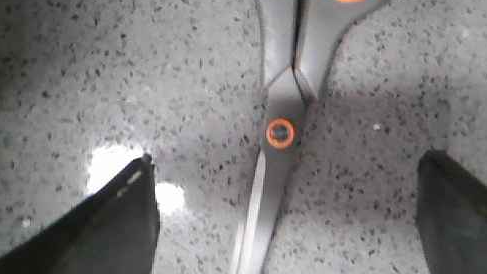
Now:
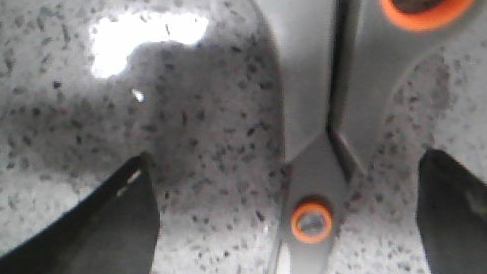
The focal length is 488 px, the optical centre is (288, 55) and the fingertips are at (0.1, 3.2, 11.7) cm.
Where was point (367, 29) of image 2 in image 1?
[317, 0]
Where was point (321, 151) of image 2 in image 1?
[287, 80]
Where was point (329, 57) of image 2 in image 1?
[293, 14]
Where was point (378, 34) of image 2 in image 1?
[324, 4]
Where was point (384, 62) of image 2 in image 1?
[328, 22]
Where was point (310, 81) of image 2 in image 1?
[281, 30]
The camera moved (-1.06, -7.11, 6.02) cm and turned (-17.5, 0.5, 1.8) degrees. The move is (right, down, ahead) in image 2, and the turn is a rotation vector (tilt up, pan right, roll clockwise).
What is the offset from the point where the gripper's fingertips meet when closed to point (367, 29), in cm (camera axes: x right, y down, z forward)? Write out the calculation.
Match in image 1: (317, 0)
Lens distortion: small
Without the rotation = (317, 0) rotated by (17.5, -0.5, -1.8) degrees = (311, -162)
Parallax in y = -162 - 29 = -191 px
Pixels from centre = -162 - 55 = -217 px
Depth = (focal length * move down - pixels from centre * move ahead) / parallax = (488 * (-7.11) - (-217) * 6.02) / (-191) = (-3469.68 - (-1306.34)) / (-191) = -2163.34 / (-191) = 11.3 cm
Right of the camera = (x - centre x) * depth / focal length = (367 - 288) * 11.3 / 488 = 1.8 cm
Down from the camera = (y - centre y) * depth / focal length = (29 - 55) * 11.3 / 488 = -0.6 cm
Offset = (right, down, depth) - fingertips = (1.8, -0.6, 11.3) - (0.1, 3.2, 11.7) = (1.7, -3.8, -0.4) cm
Between the fingers? no
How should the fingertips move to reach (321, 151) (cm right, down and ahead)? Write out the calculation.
Match in image 1: (287, 80)
Lens distortion: small
Without the rotation = (287, 80) rotated by (17.5, -0.5, -1.8) degrees = (281, -72)
Parallax in y = -72 - 151 = -223 px
Pixels from centre = -72 - 55 = -127 px
Depth = (focal length * move down - pixels from centre * move ahead) / parallax = (488 * (-7.11) - (-127) * 6.02) / (-223) = (-3469.68 - (-764.54)) / (-223) = -2705.14 / (-223) = 12.1 cm
Right of the camera = (x - centre x) * depth / focal length = (321 - 288) * 12.1 / 488 = 0.8 cm
Down from the camera = (y - centre y) * depth / focal length = (151 - 55) * 12.1 / 488 = 2.4 cm
Offset = (right, down, depth) - fingertips = (0.8, 2.4, 12.1) - (0.1, 3.2, 11.7) = (0.7, -0.8, 0.4) cm
Between the fingers? maybe
